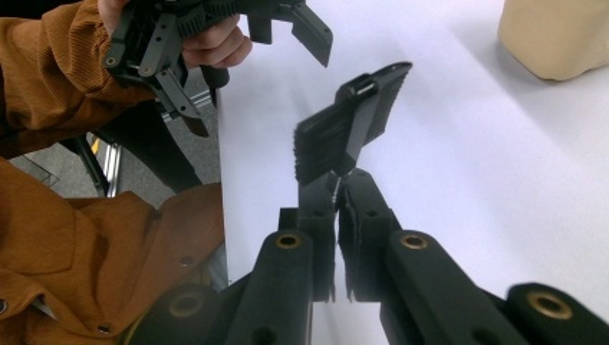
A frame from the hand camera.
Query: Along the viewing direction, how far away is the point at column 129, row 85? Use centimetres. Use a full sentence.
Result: The estimated depth of the point at column 129, row 85 from the camera is 19.0 centimetres.
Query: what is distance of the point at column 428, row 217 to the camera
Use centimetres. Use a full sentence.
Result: The z-distance from the camera to the point at column 428, row 217 is 24.3 centimetres.
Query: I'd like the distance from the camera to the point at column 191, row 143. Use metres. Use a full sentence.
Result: From the viewpoint of this photo, the point at column 191, row 143 is 1.318 metres away.
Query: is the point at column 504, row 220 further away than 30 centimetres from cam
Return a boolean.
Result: false
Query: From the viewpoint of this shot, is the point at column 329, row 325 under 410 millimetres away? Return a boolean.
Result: true
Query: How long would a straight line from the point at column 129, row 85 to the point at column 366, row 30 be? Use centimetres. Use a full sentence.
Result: The 3D distance between the point at column 129, row 85 and the point at column 366, row 30 comes to 27.3 centimetres.
